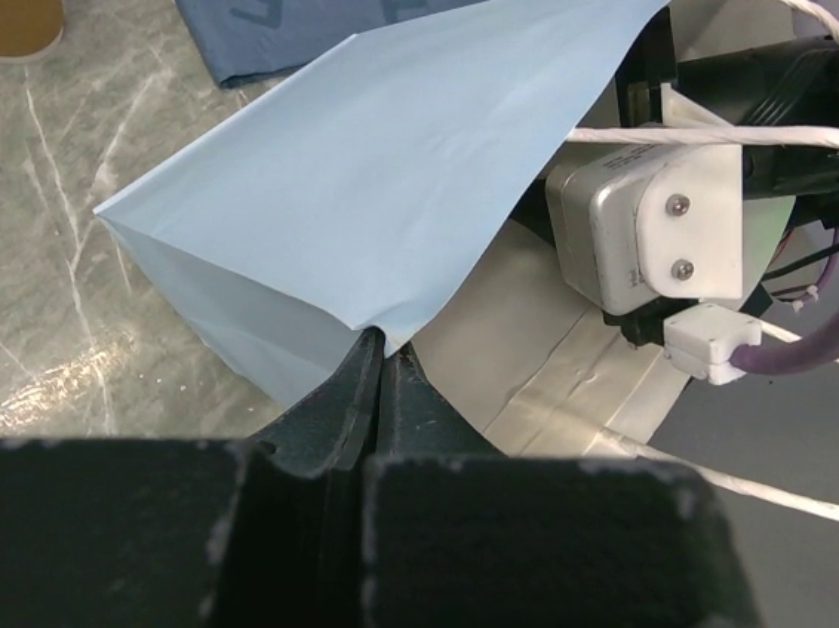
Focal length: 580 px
how far is the blue placemat located at (x=267, y=5) away from the gripper tips
I need it in cm. Reply in plain English.
Answer:
The gap from the gripper tips to the blue placemat located at (x=267, y=5) is around 38.0 cm.
